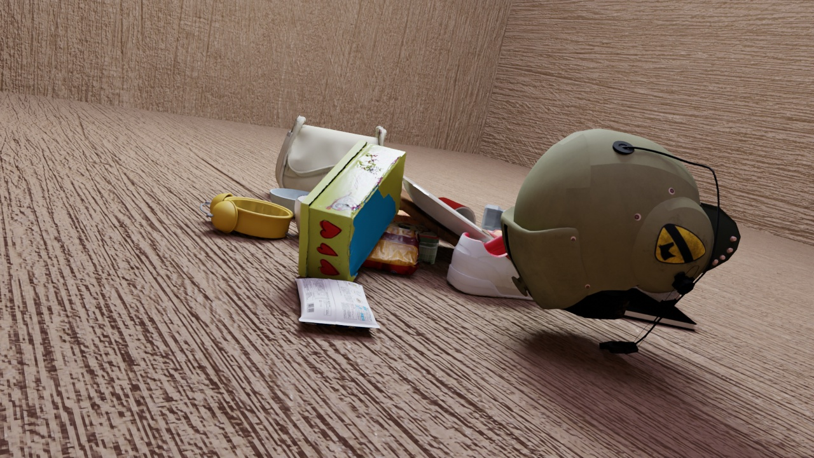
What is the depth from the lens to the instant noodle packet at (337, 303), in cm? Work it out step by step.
Edge pixels: (299, 319), (379, 326)
Physical size across the line of sight ≈ 9.5 cm
Apparent size = √((379 − 299)² + (326 − 319)²) = 80 px
Focal length ≈ 580 px
Depth = focal length × physical size / apparent size = 580 × 9.5 / 80 = 68.9 cm
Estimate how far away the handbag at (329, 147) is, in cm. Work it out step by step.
Edge pixels: (282, 145), (383, 145)
Physical size across the line of sight ≈ 21.9 cm
Apparent size = 383 − 282 = 101 px
Depth = focal length × physical size / apparent size = 580 × 21.9 / 101 = 125.8 cm
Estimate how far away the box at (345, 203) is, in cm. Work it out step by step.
Edge pixels: (353, 147), (353, 280)
Physical size across the line of sight ≈ 19.2 cm
Apparent size = 280 − 147 = 133 px
Depth = focal length × physical size / apparent size = 580 × 19.2 / 133 = 83.7 cm
